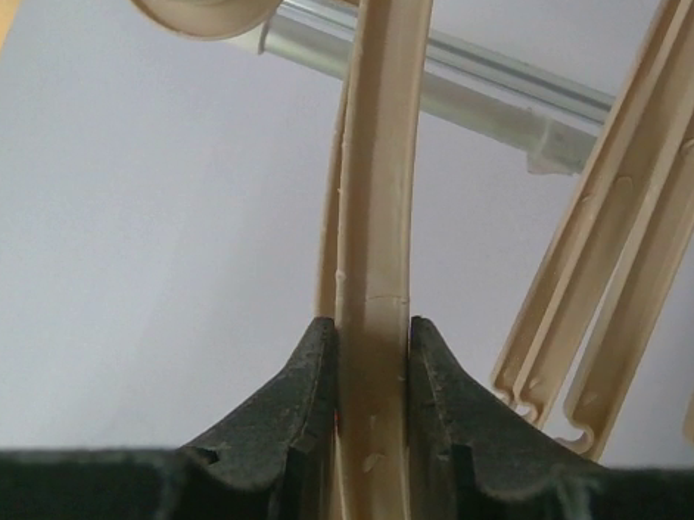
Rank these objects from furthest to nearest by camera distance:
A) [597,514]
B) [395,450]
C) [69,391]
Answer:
[69,391], [395,450], [597,514]

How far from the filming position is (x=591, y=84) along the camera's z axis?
0.769 m

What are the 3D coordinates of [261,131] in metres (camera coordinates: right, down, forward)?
(-0.104, -0.158, 0.789)

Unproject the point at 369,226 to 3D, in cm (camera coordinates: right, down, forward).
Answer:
(0.4, -0.7, 12.3)

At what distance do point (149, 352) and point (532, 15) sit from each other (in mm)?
585

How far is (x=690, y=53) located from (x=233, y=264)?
628mm

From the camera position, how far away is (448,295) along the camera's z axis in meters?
0.782

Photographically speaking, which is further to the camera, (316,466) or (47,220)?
(47,220)

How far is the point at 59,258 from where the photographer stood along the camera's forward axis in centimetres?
78.2

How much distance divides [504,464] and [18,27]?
2.948 ft

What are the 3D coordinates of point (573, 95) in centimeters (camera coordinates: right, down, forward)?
(28.5, -20.7, 78.0)

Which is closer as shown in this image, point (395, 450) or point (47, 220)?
point (395, 450)

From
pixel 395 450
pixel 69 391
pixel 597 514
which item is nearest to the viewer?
pixel 597 514

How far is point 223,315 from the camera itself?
779mm

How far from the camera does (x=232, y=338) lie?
77.8 centimetres

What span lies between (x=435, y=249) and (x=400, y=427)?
67.3cm

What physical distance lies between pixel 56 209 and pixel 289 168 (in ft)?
0.933

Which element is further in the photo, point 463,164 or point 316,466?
point 463,164

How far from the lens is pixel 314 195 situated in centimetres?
78.6

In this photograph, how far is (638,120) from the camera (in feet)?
0.746

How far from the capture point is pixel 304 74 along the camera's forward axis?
2.601 ft

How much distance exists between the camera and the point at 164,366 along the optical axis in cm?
77.6

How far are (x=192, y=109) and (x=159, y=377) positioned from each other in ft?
1.076
